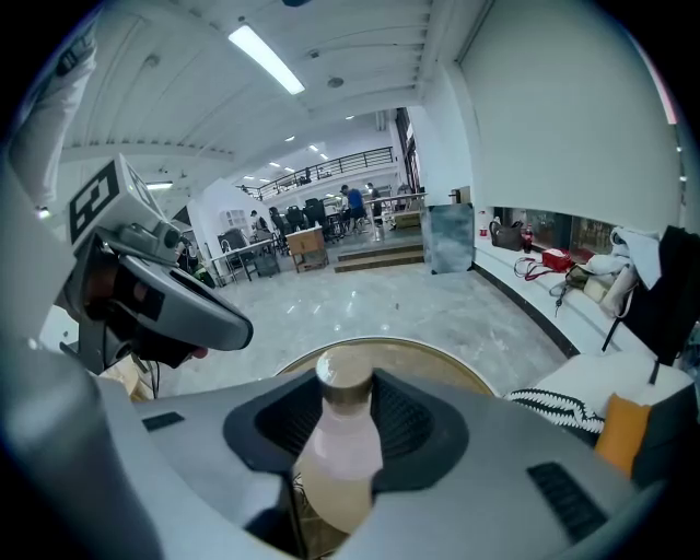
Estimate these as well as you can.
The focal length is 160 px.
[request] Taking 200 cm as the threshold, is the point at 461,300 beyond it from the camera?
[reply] No.
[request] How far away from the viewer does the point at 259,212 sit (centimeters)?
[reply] About 482.1 cm.
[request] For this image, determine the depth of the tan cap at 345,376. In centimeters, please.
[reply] About 9.4 cm.
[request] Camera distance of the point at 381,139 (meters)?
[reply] About 3.761 m.
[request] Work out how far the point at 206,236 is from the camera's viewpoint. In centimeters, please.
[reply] About 344.5 cm.
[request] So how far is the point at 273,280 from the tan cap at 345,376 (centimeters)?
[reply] About 327.2 cm.
